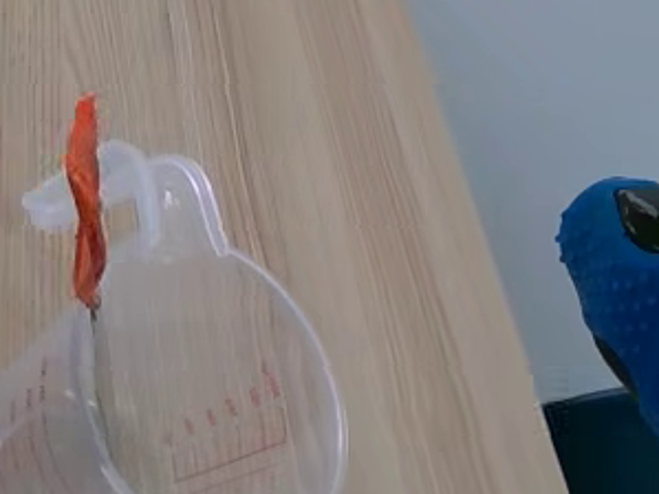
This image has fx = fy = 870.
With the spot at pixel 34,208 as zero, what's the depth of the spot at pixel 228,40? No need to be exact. The gap is 0.16 m.
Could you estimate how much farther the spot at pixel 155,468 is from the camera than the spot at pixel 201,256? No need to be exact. It's 0.04 m deeper.
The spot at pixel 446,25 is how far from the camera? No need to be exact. Close to 1.03 m.
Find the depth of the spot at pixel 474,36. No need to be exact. Its depth is about 1.03 m.
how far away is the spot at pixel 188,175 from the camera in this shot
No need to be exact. Maybe 0.27 m.
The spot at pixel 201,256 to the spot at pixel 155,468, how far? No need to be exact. roughly 0.09 m
